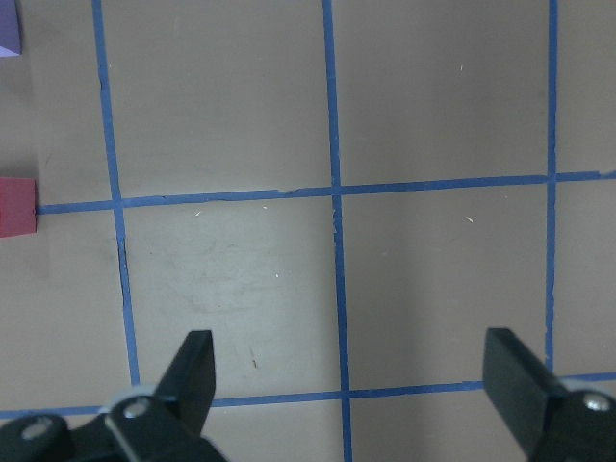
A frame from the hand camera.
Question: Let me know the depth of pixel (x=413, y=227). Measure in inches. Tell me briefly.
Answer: Along the camera's viewing axis, pixel (x=413, y=227) is 19.6 in out.

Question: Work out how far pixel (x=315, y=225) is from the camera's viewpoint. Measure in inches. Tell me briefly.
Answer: Looking through the camera, pixel (x=315, y=225) is about 19.5 in away.

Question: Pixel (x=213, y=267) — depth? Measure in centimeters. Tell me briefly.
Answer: The distance between the lens and pixel (x=213, y=267) is 49.8 cm.

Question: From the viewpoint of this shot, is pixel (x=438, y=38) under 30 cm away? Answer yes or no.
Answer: no

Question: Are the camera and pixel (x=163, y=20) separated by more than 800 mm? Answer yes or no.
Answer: no

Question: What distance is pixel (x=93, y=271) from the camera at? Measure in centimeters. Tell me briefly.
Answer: The range from the camera to pixel (x=93, y=271) is 49.4 cm.

